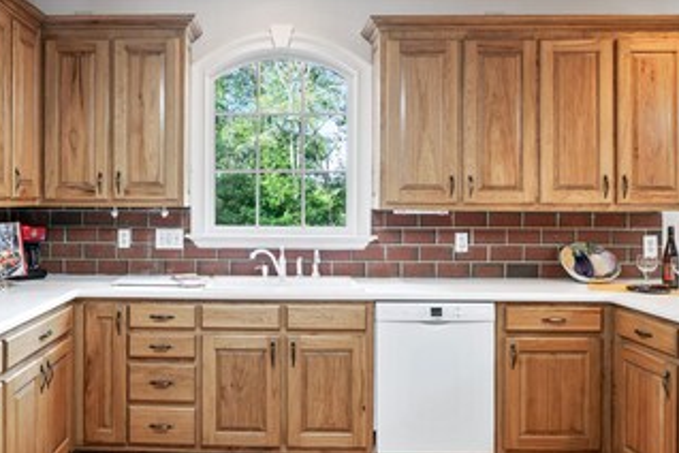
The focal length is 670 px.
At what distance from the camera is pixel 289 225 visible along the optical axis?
405 centimetres

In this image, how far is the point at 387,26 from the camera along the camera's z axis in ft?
11.9

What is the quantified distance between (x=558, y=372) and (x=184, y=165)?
2.17 meters

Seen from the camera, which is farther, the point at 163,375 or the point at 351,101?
the point at 351,101

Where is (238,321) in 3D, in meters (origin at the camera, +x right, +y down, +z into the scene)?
(-0.52, 0.47, 3.31)

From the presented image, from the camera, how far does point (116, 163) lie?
3.49 metres

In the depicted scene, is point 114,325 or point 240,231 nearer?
point 114,325

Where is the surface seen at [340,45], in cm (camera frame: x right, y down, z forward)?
(-1, -106, 395)

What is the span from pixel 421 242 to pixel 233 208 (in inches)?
44.7

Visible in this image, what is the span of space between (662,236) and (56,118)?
11.6ft

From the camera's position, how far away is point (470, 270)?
4.05m

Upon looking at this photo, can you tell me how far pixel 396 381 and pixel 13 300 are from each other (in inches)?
73.2

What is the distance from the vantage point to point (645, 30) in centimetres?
378

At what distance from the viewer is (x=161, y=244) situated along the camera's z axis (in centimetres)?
385

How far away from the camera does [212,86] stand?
392 centimetres

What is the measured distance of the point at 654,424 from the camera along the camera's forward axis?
10.3ft

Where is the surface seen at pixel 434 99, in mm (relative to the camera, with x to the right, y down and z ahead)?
(484, -682, 3663)

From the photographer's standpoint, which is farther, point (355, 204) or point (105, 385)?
point (355, 204)

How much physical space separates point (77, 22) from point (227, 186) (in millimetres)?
1269

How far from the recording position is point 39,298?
9.27ft

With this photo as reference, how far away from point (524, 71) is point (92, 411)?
9.38 feet
